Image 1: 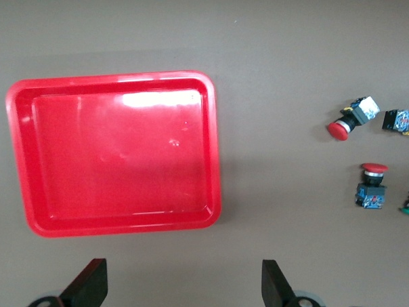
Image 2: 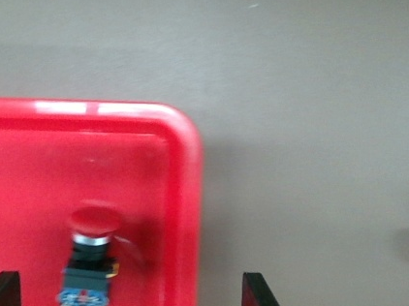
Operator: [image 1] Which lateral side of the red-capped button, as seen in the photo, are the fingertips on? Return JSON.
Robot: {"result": "left"}
